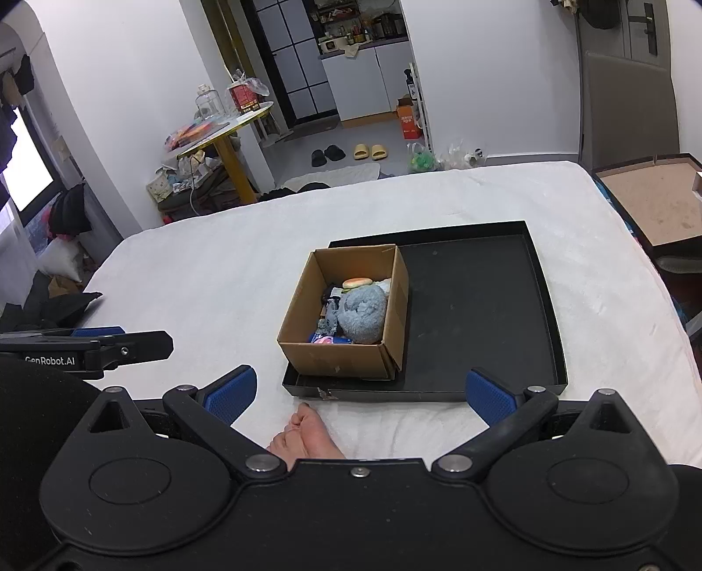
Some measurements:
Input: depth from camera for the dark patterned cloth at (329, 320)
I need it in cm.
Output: 50.4 centimeters from the camera.
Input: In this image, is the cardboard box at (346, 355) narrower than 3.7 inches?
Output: no
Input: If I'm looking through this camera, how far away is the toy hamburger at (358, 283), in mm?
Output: Maybe 526 millimeters.
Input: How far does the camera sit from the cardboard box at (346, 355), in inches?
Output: Somewhere near 16.3 inches.
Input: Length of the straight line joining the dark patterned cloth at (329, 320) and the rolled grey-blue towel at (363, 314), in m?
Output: It comes to 0.070 meters.
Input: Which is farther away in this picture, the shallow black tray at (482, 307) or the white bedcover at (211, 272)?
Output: The white bedcover is more distant.
